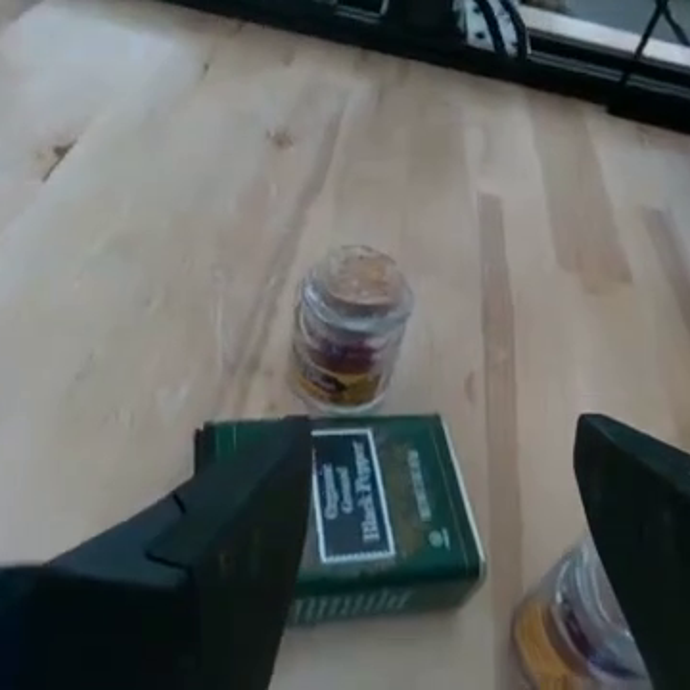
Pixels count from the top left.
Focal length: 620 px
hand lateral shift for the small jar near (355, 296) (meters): 0.02 to the left
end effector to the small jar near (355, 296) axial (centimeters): 10
